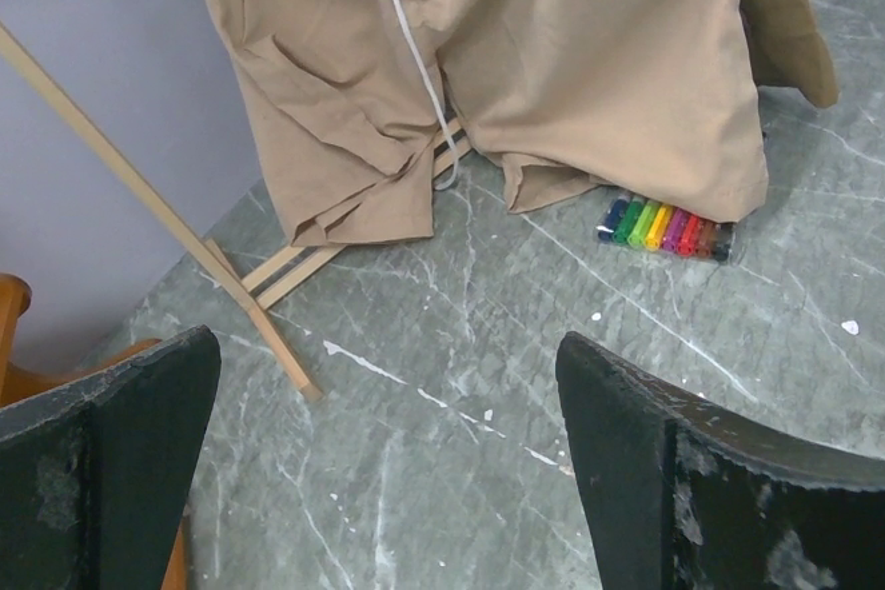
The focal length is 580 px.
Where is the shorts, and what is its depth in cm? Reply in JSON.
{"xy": [513, 68], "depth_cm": 48.0}
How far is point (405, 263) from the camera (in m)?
0.553
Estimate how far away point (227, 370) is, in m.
0.548
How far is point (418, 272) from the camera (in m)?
0.539
